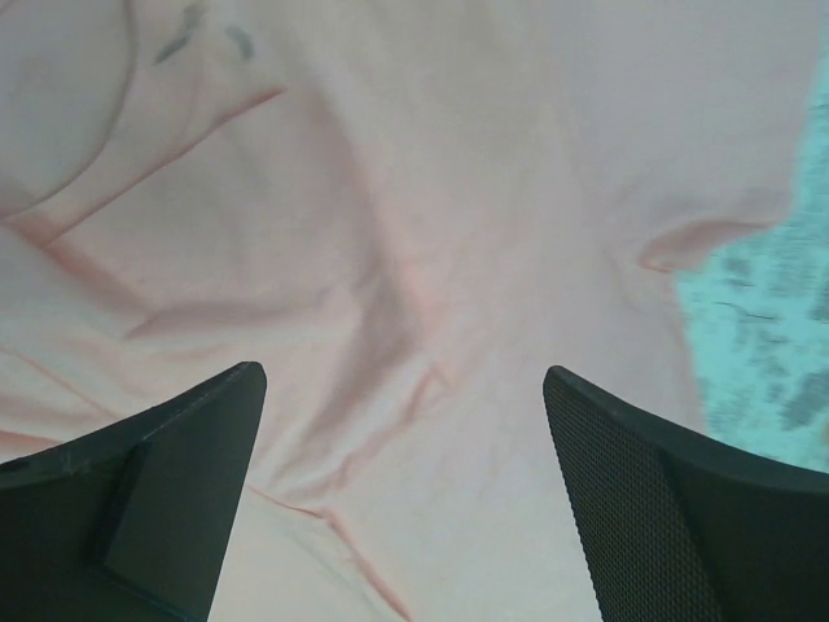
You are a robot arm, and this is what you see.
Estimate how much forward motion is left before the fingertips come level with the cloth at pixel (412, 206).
10.2 cm.

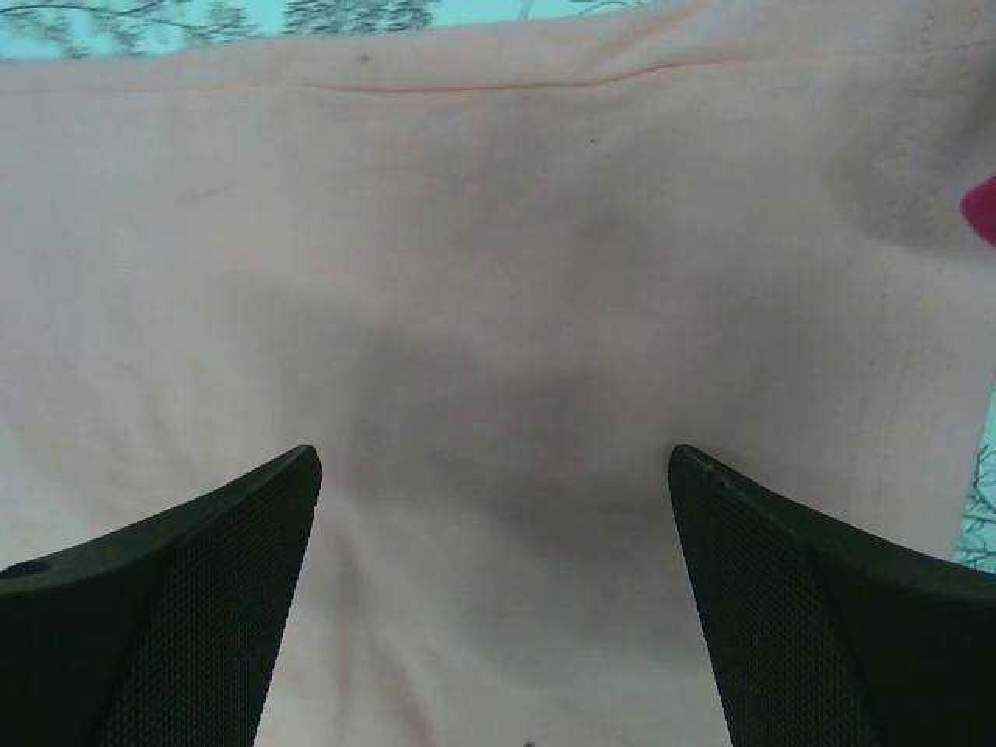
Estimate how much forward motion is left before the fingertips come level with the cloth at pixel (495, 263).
4.0 cm.

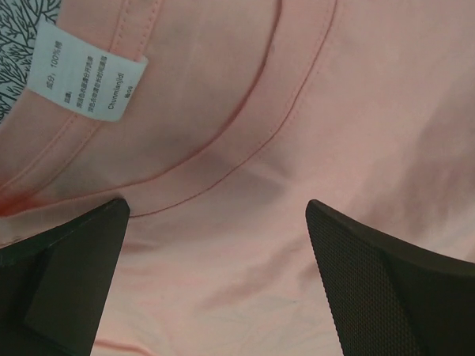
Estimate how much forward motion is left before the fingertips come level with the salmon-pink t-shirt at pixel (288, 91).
2.8 cm.

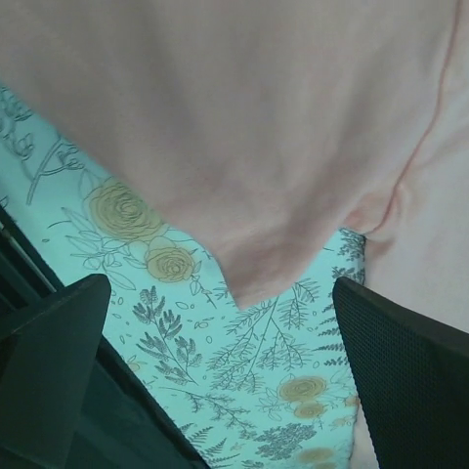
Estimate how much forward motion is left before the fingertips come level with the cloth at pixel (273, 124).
5.9 cm.

